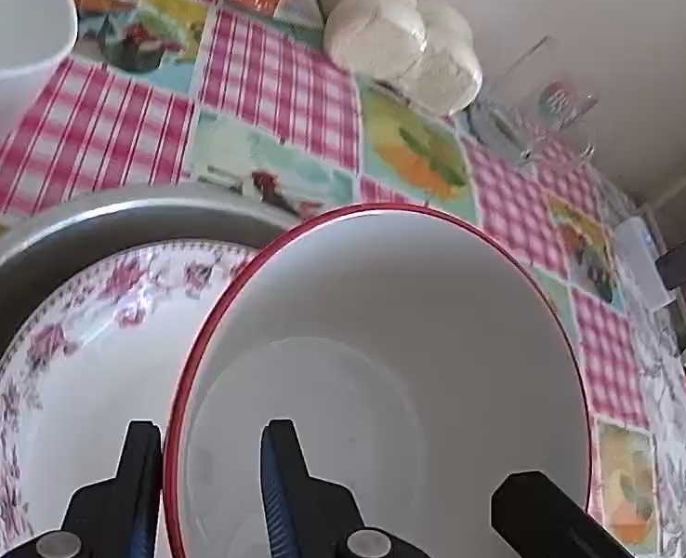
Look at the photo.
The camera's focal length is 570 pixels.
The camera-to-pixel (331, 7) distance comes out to 438 mm.
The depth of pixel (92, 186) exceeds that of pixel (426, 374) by 96 mm.
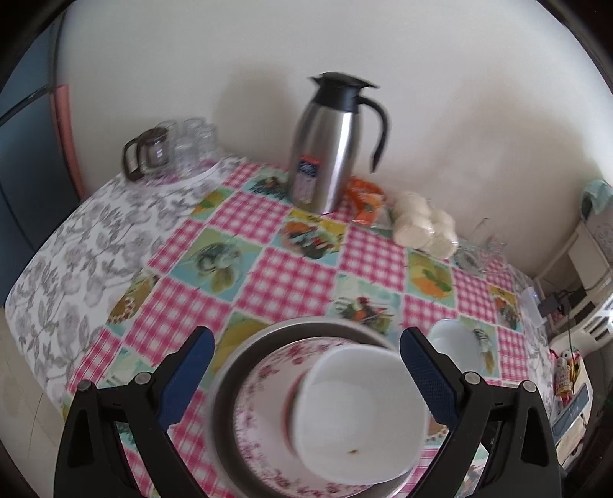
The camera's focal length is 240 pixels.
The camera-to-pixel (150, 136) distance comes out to 399 mm.
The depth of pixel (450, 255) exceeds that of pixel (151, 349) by 186 mm.
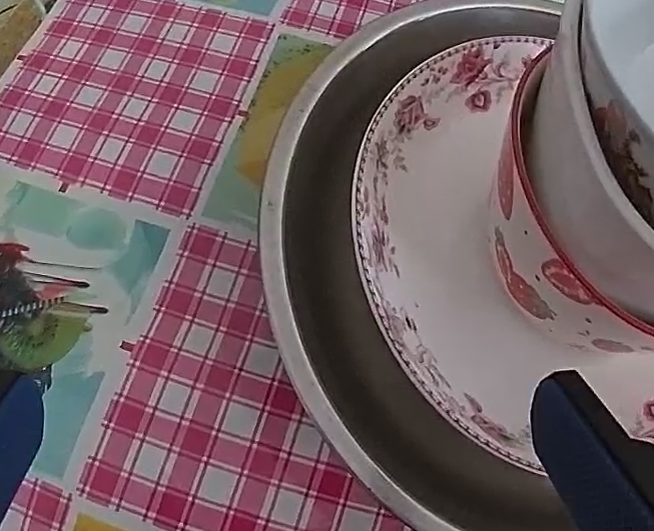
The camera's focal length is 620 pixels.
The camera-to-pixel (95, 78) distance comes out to 285 mm.
